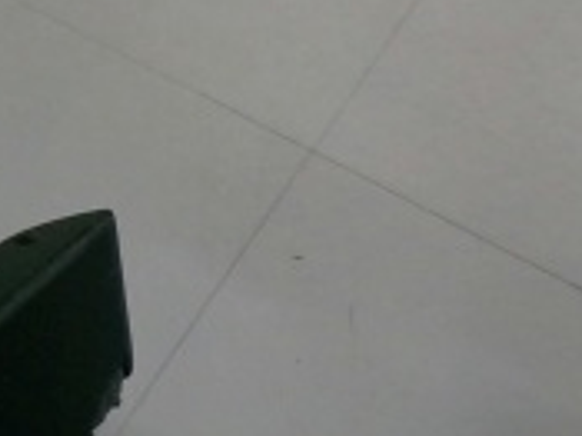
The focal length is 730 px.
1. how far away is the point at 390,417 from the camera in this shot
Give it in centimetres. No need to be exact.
17 centimetres, roughly.
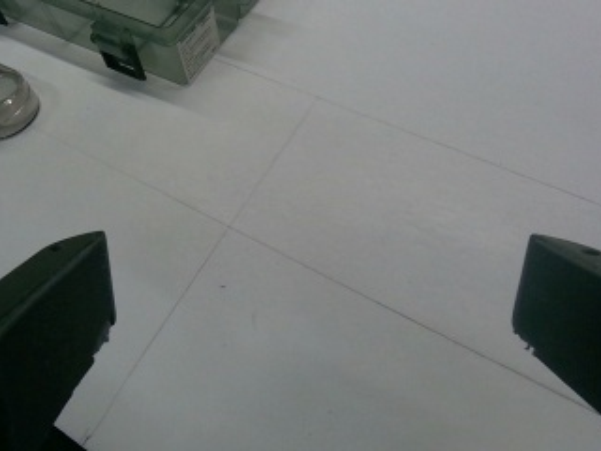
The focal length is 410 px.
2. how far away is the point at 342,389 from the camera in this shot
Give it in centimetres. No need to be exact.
17 centimetres, roughly.
